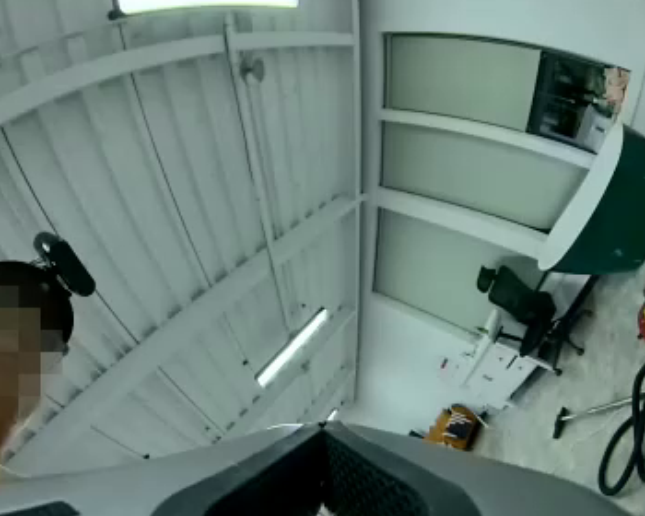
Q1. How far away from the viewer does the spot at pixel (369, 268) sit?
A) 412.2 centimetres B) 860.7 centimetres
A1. A

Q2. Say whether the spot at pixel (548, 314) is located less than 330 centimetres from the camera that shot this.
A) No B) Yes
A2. B

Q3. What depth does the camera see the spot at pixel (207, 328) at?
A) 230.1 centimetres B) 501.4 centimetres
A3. A

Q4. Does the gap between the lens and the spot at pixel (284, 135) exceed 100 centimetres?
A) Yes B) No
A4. A

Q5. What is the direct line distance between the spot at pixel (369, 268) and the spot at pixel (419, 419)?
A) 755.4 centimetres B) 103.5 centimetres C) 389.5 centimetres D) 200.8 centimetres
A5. C

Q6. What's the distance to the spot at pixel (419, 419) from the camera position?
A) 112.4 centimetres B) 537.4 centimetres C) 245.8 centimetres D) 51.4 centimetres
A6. B

